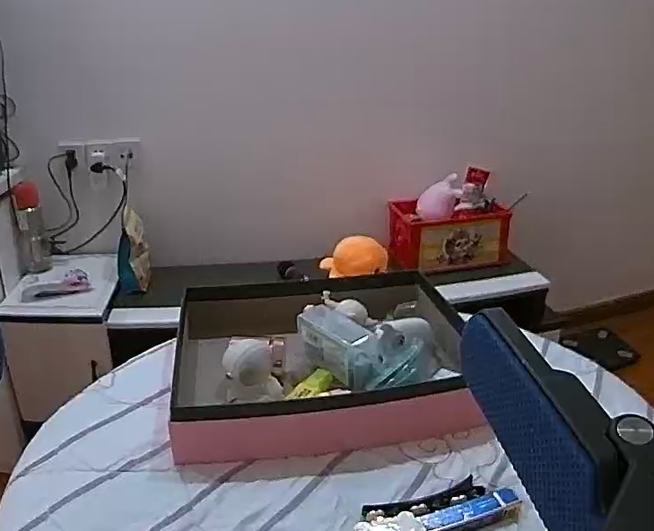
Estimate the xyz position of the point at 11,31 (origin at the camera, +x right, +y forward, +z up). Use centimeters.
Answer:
(-90.4, 129.7, 65.3)

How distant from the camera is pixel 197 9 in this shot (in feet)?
4.55

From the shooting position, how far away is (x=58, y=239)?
1.52 m

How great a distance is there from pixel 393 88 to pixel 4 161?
116.6 cm

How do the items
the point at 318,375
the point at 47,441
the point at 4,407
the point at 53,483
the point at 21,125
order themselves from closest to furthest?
the point at 53,483, the point at 47,441, the point at 318,375, the point at 4,407, the point at 21,125

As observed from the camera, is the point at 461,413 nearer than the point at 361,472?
No

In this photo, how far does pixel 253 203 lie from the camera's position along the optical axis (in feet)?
5.29

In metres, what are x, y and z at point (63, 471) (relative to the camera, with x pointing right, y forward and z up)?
(-0.202, 0.393, -0.178)

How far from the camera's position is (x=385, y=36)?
1.52 m

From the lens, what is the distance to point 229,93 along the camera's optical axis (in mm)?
1487

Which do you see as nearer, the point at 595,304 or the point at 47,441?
the point at 47,441

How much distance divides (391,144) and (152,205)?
738 mm

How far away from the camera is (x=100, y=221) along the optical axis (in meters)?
1.53

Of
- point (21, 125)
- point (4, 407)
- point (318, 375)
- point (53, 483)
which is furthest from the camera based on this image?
point (21, 125)

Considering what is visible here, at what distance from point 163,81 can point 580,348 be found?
1656mm

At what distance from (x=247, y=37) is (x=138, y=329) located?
0.85 m

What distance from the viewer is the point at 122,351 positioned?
1.31 m

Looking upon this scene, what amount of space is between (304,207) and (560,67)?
0.98 metres

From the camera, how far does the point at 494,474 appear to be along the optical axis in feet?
1.34

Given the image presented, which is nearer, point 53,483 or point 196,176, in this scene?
point 53,483

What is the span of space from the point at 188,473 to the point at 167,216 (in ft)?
4.13

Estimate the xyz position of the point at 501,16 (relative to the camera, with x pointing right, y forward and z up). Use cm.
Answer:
(57.9, 156.4, 74.8)

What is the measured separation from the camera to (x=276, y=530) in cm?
36.3
